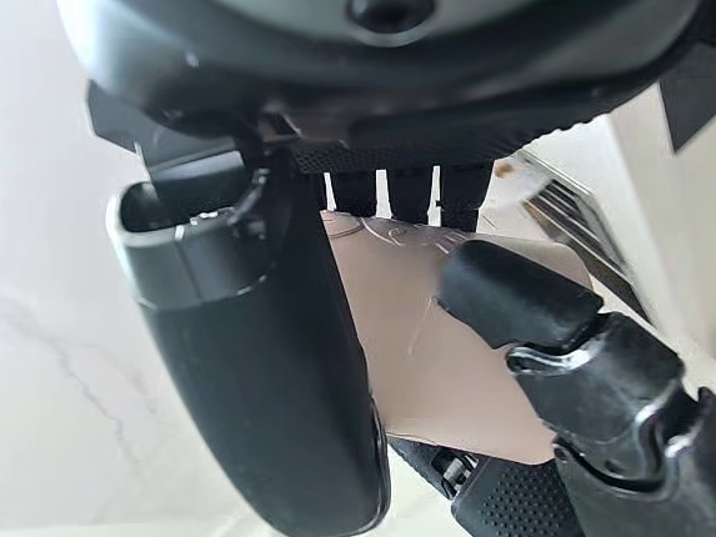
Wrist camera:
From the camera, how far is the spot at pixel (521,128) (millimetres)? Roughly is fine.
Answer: 62
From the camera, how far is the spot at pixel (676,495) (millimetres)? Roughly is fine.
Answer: 79
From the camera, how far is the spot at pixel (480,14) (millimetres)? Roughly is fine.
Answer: 45
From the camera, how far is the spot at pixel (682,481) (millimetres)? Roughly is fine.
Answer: 77
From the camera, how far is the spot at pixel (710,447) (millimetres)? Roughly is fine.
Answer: 76
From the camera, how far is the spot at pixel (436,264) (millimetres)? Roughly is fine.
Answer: 112
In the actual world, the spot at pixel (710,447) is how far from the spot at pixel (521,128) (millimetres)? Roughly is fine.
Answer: 76
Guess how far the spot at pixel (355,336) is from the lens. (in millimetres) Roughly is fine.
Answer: 80
